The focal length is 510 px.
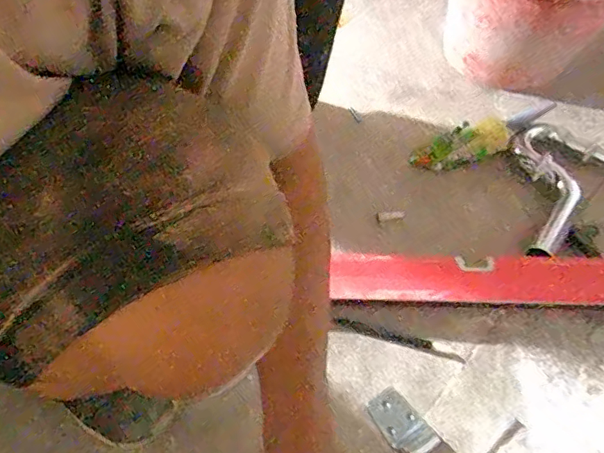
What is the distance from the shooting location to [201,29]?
8.77 inches

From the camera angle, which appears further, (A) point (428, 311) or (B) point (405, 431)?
(A) point (428, 311)

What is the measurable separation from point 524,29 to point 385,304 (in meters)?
0.441

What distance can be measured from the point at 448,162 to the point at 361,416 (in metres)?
0.383

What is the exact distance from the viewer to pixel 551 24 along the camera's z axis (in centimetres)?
71.4

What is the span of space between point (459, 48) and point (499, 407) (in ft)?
1.863

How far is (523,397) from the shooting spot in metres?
0.585

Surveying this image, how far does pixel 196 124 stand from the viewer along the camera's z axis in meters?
0.267

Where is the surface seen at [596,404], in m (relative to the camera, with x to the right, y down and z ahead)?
(0.310, 0.190, 0.592)

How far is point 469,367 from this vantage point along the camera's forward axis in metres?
0.595

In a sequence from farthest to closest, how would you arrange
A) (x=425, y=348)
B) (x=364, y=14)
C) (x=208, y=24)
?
(x=364, y=14) > (x=425, y=348) > (x=208, y=24)

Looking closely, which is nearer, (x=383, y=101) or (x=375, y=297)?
(x=375, y=297)

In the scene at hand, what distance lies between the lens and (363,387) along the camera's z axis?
0.568 metres

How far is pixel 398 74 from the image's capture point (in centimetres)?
87.1

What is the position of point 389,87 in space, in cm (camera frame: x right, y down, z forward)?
(13.8, -22.7, 85.0)

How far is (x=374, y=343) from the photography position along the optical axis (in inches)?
23.52

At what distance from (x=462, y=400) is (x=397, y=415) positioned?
74 mm

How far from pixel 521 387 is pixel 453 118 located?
41.1cm

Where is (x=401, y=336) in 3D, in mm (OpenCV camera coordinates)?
(111, 126, 606)

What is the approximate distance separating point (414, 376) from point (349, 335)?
80 millimetres

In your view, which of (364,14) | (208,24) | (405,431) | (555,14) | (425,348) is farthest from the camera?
(364,14)

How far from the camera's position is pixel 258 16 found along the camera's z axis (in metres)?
0.247

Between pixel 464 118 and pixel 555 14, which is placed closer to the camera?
pixel 555 14
